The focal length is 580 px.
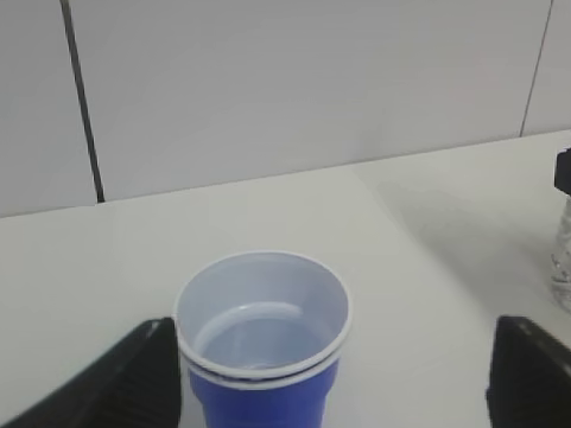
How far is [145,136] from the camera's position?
434 millimetres

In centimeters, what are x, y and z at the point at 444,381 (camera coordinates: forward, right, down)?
(30.5, 8.4, 8.8)

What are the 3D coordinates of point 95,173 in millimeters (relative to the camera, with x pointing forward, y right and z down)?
(438, -138, -30)

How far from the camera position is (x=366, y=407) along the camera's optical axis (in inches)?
11.51

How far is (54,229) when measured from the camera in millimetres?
421

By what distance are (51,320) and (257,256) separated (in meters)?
0.156

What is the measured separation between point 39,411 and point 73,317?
0.283 meters

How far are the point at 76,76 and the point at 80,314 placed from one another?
0.158 metres

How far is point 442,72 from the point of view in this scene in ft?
1.608

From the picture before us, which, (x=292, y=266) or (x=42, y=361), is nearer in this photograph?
(x=292, y=266)

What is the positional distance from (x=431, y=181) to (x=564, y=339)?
184 mm

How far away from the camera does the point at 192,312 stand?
0.793 feet

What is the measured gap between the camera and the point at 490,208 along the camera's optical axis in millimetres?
449

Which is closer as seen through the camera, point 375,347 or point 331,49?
point 375,347

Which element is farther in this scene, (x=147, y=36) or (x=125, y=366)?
(x=147, y=36)

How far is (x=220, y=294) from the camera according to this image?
10.07 inches

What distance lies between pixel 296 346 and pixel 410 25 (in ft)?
0.992

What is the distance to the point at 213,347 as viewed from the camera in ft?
0.824

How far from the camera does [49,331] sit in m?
0.339

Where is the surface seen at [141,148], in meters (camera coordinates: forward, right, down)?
(0.438, -0.105, -0.048)

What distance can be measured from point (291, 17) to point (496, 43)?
0.629 feet

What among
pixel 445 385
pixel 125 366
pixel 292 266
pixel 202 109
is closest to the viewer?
pixel 125 366

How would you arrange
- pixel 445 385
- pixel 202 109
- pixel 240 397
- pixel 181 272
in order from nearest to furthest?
pixel 240 397, pixel 445 385, pixel 181 272, pixel 202 109
